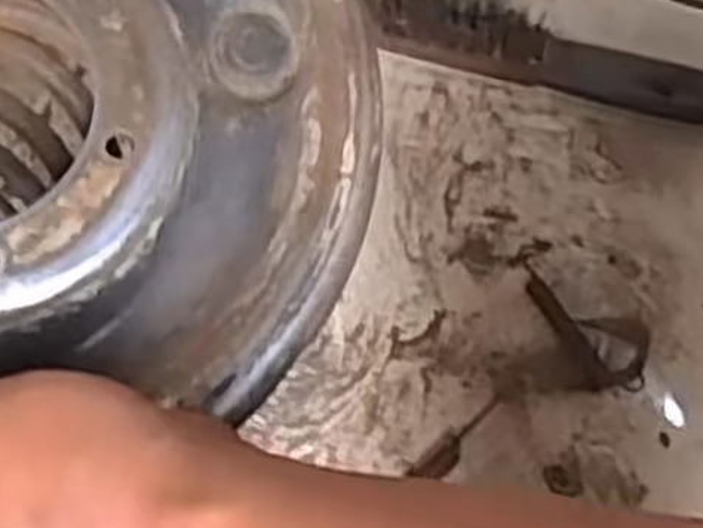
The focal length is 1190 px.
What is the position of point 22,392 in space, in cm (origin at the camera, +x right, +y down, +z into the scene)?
(-8.8, 3.4, 31.5)

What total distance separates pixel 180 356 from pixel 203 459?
0.067 m

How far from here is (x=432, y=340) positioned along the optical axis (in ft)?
2.152

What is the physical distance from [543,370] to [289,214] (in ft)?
1.018

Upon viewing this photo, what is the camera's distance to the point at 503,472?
2.101 feet

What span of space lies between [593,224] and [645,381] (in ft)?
0.294

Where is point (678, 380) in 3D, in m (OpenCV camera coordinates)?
(0.170, 0.059, 0.652)

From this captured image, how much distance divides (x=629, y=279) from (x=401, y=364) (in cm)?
13.3

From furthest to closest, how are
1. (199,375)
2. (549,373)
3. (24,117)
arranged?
(549,373) → (24,117) → (199,375)

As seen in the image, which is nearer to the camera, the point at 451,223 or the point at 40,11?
the point at 40,11

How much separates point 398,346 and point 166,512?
0.371 metres

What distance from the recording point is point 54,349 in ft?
1.206

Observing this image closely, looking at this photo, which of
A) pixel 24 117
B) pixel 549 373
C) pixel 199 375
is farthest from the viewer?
pixel 549 373

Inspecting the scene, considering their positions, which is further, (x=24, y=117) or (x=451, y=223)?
(x=451, y=223)

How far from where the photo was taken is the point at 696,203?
685 mm

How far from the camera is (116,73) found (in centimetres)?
38.2

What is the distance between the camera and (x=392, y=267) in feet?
2.193

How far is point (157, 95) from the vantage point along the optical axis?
0.382m

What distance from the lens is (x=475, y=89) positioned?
0.699m

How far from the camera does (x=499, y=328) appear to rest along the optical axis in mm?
658

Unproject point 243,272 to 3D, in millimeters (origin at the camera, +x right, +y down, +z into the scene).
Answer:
(-35, 3, 386)

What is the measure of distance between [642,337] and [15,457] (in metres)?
0.428
